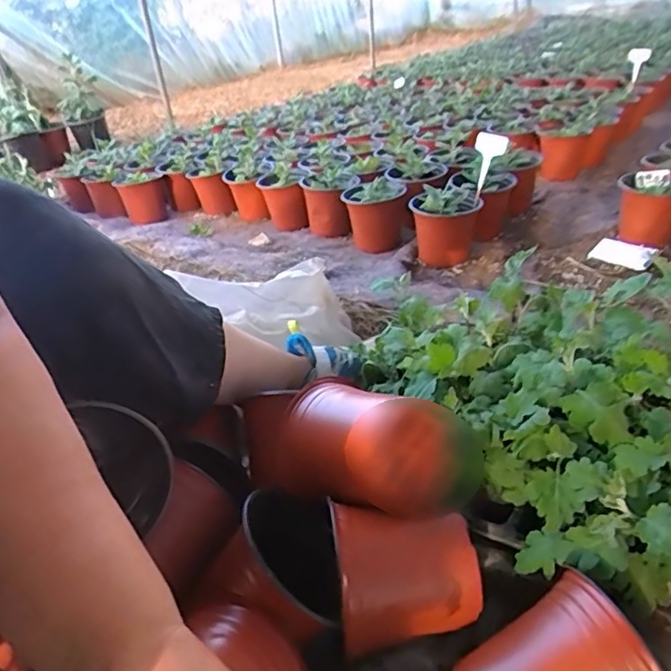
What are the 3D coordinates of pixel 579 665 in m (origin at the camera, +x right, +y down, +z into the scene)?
(0.161, 0.218, 0.367)

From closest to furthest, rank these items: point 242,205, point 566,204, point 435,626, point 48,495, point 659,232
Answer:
1. point 48,495
2. point 435,626
3. point 659,232
4. point 566,204
5. point 242,205

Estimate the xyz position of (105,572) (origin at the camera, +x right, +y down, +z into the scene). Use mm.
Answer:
(-106, 109, 256)

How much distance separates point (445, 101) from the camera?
165.0cm

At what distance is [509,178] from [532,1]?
4.546ft

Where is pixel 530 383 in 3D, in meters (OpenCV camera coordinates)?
(0.176, 0.043, 0.500)

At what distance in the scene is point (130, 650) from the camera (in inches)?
9.47

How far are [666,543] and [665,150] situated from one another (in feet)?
2.965

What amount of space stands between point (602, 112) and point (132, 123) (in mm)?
1850

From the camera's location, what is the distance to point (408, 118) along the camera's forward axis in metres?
1.524

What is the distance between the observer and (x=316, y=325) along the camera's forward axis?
811 millimetres

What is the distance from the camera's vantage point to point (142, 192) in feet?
4.707

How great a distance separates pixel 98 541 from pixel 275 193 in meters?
1.075

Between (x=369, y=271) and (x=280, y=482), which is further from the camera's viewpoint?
(x=369, y=271)

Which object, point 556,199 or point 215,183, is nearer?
point 556,199

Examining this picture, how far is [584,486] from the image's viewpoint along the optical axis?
44.2 centimetres

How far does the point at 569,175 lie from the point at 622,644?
1196 millimetres

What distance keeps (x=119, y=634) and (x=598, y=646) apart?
1.002 feet

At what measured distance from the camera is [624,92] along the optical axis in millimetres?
1295

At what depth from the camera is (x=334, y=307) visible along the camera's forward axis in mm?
840

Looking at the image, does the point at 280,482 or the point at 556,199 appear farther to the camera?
the point at 556,199

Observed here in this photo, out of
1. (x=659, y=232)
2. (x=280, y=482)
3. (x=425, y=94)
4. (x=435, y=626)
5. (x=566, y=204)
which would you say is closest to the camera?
(x=435, y=626)

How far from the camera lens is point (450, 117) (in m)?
1.514
